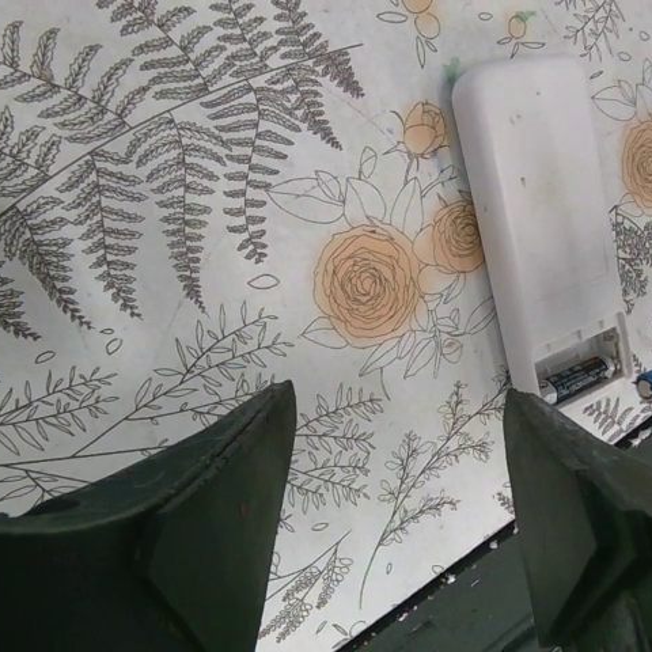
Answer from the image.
Question: left/right distance from the fingertips to the slim battery @ (572, 381)
Answer: 6.6 cm to the right

Question: How far ahead of your fingertips is the slim battery @ (572, 381), counting only the way the gripper faces?
Answer: ~5.1 cm

